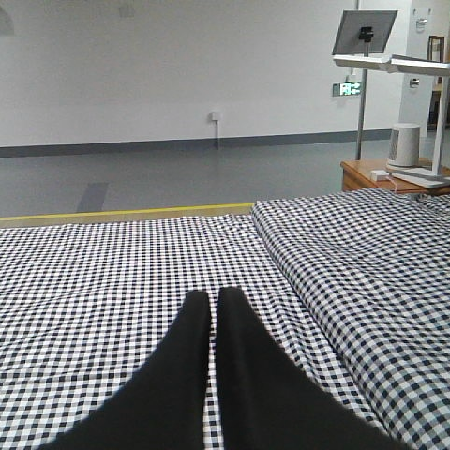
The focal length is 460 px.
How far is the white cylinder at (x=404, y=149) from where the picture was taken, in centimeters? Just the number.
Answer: 196.7
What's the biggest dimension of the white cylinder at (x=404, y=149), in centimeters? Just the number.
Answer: 18.1
